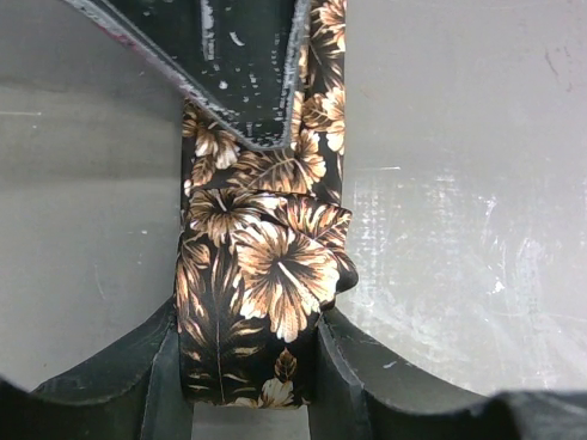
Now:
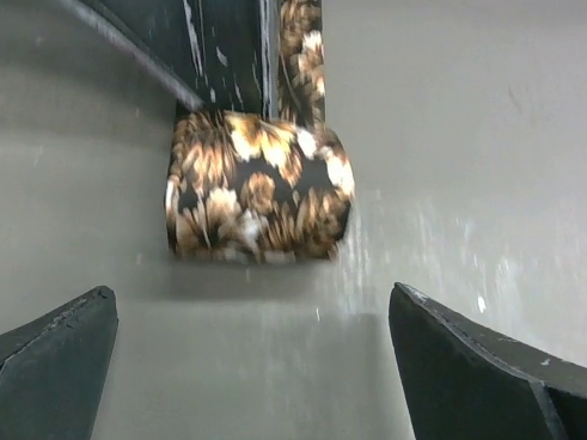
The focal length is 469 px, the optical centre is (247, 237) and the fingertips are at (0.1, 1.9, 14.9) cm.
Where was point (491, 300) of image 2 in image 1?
[510, 283]
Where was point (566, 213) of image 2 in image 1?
out of view
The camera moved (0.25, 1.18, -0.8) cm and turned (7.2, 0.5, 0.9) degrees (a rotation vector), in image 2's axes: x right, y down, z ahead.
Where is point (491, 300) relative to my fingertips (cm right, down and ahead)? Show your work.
Same point in image 1: (510, 283)
Lens distortion: small
Without the rotation = (510, 283) rotated by (-7.2, -0.5, -0.9) degrees = (511, 339)
Shift in y = 339 - 300 = 39 px
Pixels from centre = 339 - 237 = 102 px
Depth = (focal length * move down - pixels from centre * move ahead) / shift = (469 * 1.18 - 102 * (-0.8)) / 39 = (553.42 - (-81.6)) / 39 = 635.02 / 39 = 16.3 cm
Right of the camera = (x - centre x) * depth / focal length = (491 - 247) * 16.3 / 469 = 8.5 cm
Down from the camera = (y - centre y) * depth / focal length = (300 - 237) * 16.3 / 469 = 2.2 cm
From the fingertips = (right, down, depth) - fingertips = (8.5, 2.2, 16.3) - (0.1, 1.9, 14.9) = (8.4, 0.3, 1.4) cm
Between the fingers? no
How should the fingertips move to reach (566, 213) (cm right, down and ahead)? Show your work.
Same point in image 1: out of view, so can't triangulate
Depth ~ 17.5 cm
Right of the camera ~ 12.1 cm
Down from the camera ~ -0.9 cm
From the fingertips = (right, down, depth) - fingertips = (12.1, -0.9, 17.5) - (0.1, 1.9, 14.9) = (12.0, -2.8, 2.6) cm
Between the fingers? no
